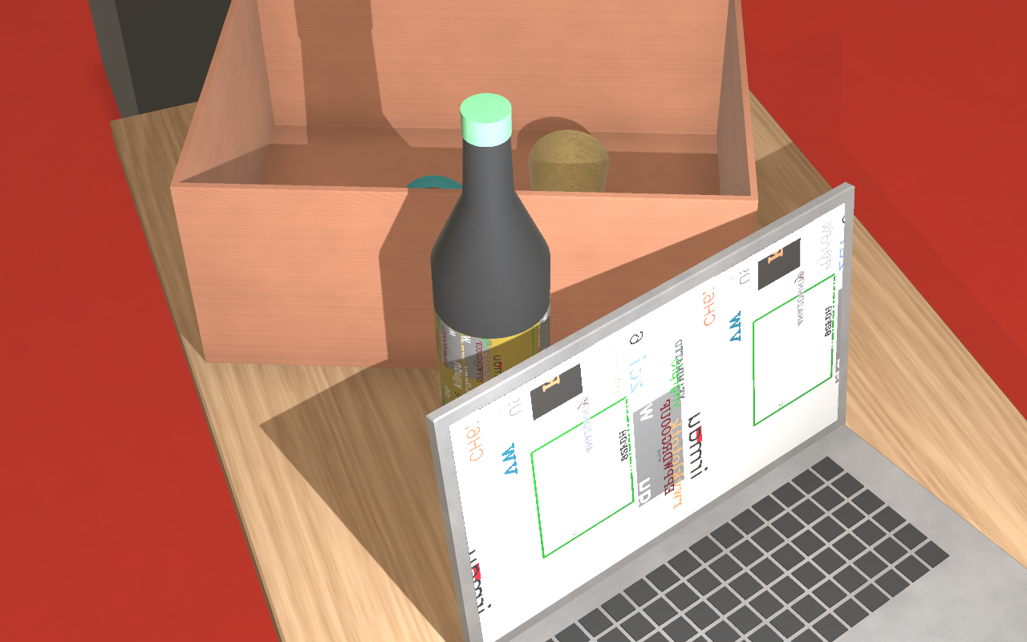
In this image, the depth of the spot at pixel column 430, row 485 is roughly 112.7 cm.
Checking the bottle at column 488, row 262 against the spot at pixel column 772, row 96, the farther from the camera turns out to be the spot at pixel column 772, row 96.
The distance from the bottle at column 488, row 262 to the spot at pixel column 990, row 279 is 179.3 cm.
Comparing how far the spot at pixel column 663, row 451 and the spot at pixel column 990, row 279 are from the camera, the farther is the spot at pixel column 990, row 279.
The depth at the spot at pixel column 513, row 566 is 98.4 cm.
The spot at pixel column 677, row 618 appears at a camera distance of 102.6 cm.
